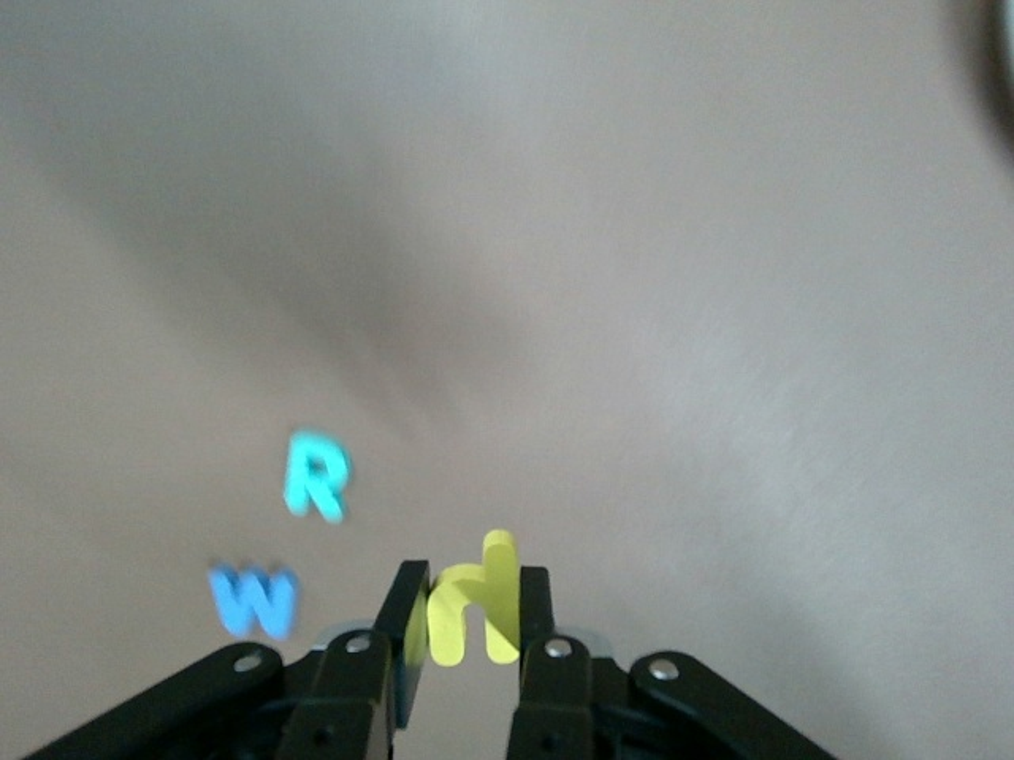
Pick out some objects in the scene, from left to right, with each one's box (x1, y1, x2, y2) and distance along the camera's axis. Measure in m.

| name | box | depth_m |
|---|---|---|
| blue letter W | [208, 565, 298, 640] | 0.285 |
| cyan letter R | [284, 431, 350, 522] | 0.272 |

